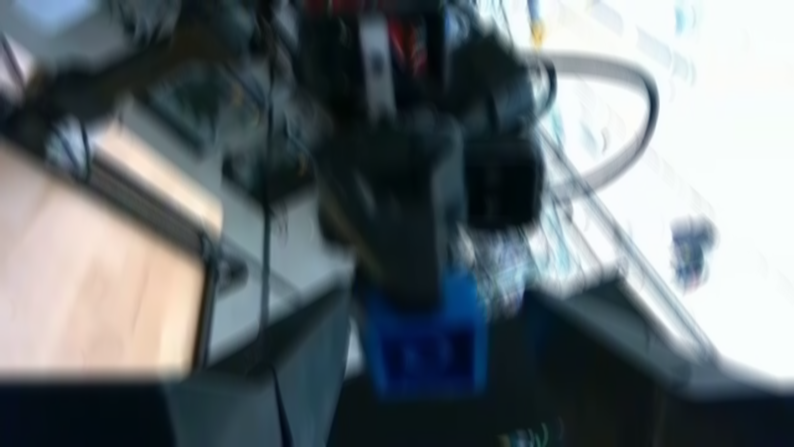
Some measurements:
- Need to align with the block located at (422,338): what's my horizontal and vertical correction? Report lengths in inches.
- Just 0.2 inches left and 0.6 inches down.
